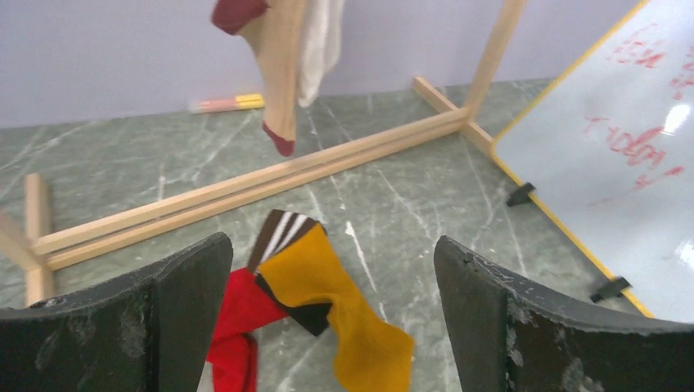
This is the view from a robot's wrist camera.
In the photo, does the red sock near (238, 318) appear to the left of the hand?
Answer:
yes
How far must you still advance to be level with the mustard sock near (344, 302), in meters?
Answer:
0.052 m in the pointing direction.
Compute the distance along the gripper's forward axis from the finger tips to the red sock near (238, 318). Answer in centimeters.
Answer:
Roughly 3.9 cm.
